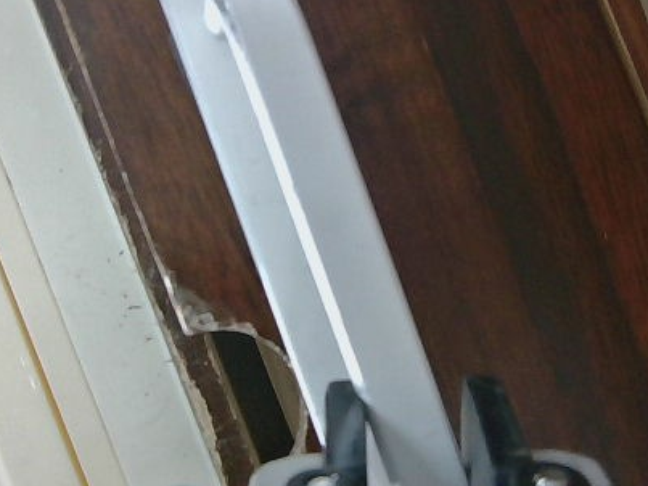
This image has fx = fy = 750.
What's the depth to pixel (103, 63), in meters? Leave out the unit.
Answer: 0.257
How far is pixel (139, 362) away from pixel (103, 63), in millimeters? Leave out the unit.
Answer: 102
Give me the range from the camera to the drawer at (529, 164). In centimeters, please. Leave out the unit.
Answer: 27.2
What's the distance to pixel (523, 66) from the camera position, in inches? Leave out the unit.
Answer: 10.8
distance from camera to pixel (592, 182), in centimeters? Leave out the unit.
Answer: 27.3
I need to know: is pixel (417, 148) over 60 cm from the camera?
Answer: No
